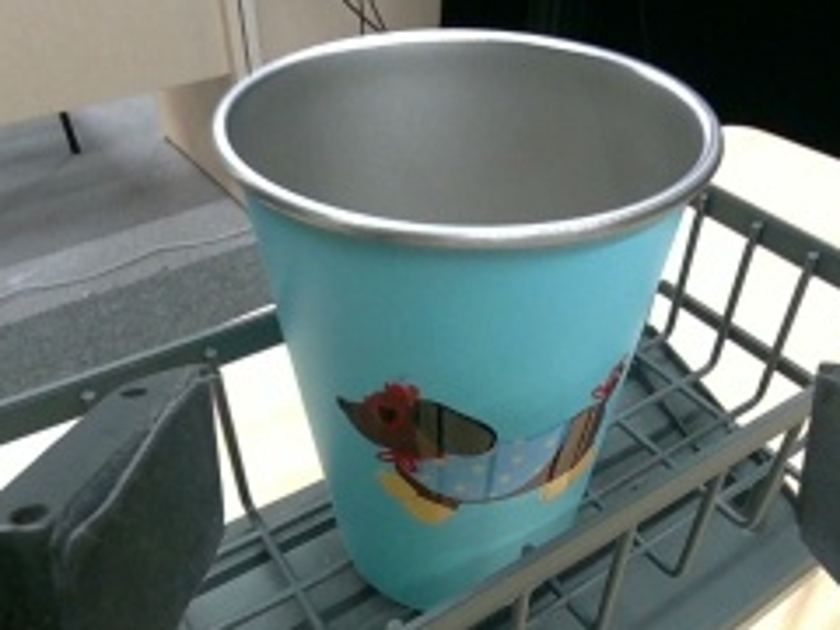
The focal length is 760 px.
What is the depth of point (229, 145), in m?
0.126
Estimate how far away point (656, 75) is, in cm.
15.2
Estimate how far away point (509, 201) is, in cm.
18.5
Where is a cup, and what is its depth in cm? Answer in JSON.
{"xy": [470, 166], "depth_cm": 18.2}
